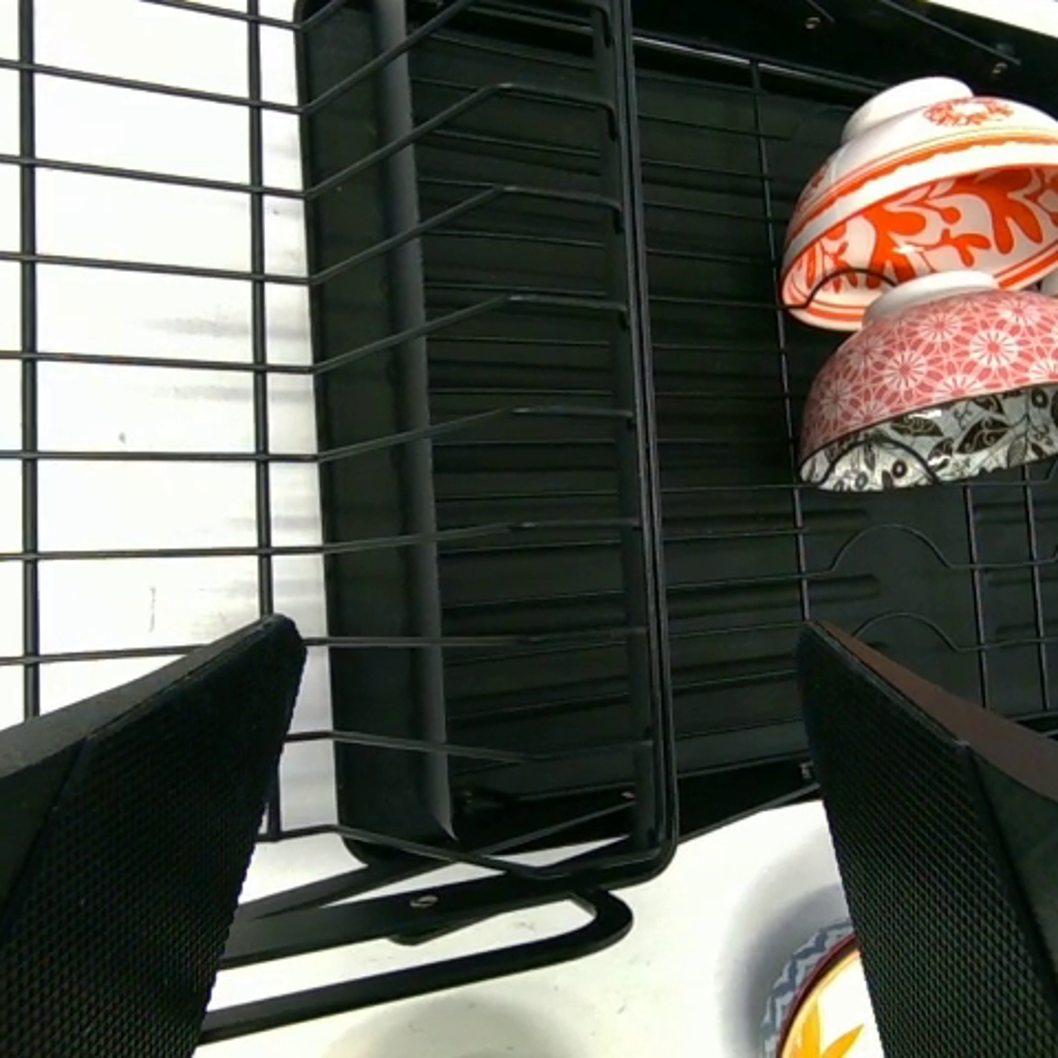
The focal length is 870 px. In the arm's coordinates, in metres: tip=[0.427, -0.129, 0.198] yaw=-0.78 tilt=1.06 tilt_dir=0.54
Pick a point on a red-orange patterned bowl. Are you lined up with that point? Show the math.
Red-orange patterned bowl: at (1026, 192)
Spot straight below the gripper: (400, 637)
Error right in the image ≈ 0.222 m
Error up in the image ≈ 0.172 m
Image right, in the arm's axes = (cos(yaw), sin(yaw)) = (cos(-0.78), sin(-0.78)) = (0.711, -0.703)
Image up, in the arm's axes = (-sin(yaw), cos(yaw)) = (0.703, 0.711)
Move = error right · image right + error up · image up = 0.222 · (0.711, -0.703) + 0.172 · (0.703, 0.711) = (0.279, -0.034) m
Target = tip + move = (0.427, -0.129) + (0.279, -0.034) = (0.706, -0.163) m
Length of the move = √(0.279² + (-0.034)²) = 0.281 m
Lined up (within 0.02 m)? 0.281 ≥ 0.02, so no
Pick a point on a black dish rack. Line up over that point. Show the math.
Black dish rack: at (578, 560)
Spot straight below the gripper: (400, 637)
Error right in the image ≈ 0.078 m
Error up in the image ≈ 0.031 m
Image right, in the arm's axes = (cos(yaw), sin(yaw)) = (cos(-0.78), sin(-0.78)) = (0.711, -0.703)
Image up, in the arm's axes = (-sin(yaw), cos(yaw)) = (0.703, 0.711)
Move = error right · image right + error up · image up = 0.078 · (0.711, -0.703) + 0.031 · (0.703, 0.711) = (0.077, -0.033) m
Target = tip + move = (0.427, -0.129) + (0.077, -0.033) = (0.504, -0.162) m
Length of the move = √(0.077² + (-0.033)²) = 0.084 m
Lined up before moving (within 0.02 m)? 0.084 ≥ 0.02, so no
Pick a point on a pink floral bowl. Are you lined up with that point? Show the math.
Pink floral bowl: at (966, 375)
Spot straight below the gripper: (400, 637)
Error right in the image ≈ 0.154 m
Error up in the image ≈ 0.082 m
Image right, in the arm's axes = (cos(yaw), sin(yaw)) = (cos(-0.78), sin(-0.78)) = (0.711, -0.703)
Image up, in the arm's axes = (-sin(yaw), cos(yaw)) = (0.703, 0.711)
Move = error right · image right + error up · image up = 0.154 · (0.711, -0.703) + 0.082 · (0.703, 0.711) = (0.167, -0.050) m
Target = tip + move = (0.427, -0.129) + (0.167, -0.050) = (0.594, -0.179) m
Length of the move = √(0.167² + (-0.050)²) = 0.174 m
Lined up (within 0.02 m)? 0.174 ≥ 0.02, so no
